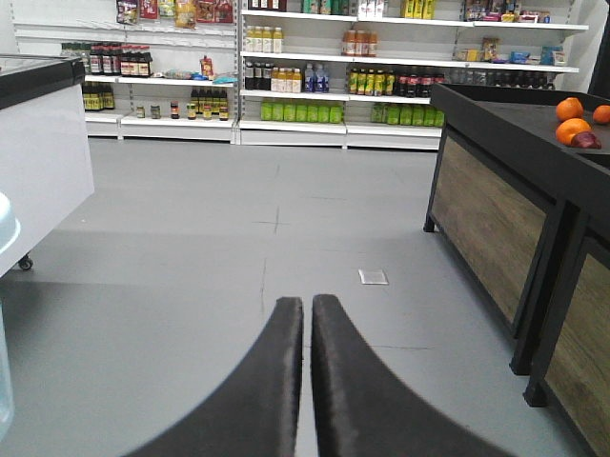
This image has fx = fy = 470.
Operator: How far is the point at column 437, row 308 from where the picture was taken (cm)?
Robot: about 184.7 centimeters
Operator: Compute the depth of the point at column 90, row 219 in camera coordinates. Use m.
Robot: about 2.465 meters
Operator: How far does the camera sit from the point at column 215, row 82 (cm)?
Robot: about 385.4 centimeters
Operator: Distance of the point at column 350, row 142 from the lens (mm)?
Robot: about 4001 millimeters
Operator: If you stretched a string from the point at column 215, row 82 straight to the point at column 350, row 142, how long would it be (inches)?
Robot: about 47.6 inches
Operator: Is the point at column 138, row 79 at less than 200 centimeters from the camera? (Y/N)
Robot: N
